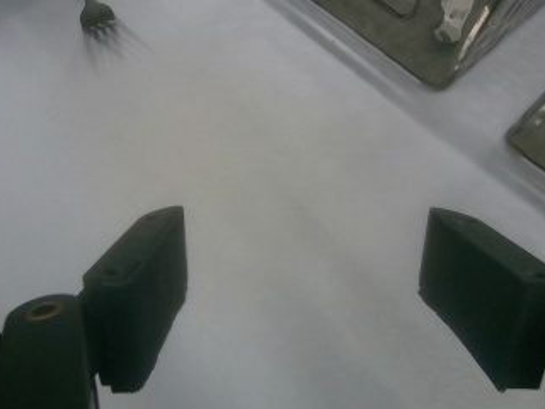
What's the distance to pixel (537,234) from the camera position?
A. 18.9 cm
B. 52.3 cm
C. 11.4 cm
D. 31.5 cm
A
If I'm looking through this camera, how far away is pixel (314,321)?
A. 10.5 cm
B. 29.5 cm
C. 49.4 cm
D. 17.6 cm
D
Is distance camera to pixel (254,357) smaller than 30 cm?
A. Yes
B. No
A
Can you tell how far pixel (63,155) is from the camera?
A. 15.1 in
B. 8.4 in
B
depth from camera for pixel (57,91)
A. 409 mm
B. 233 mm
B
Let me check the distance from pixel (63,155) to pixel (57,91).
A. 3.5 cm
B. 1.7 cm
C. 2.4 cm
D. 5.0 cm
D
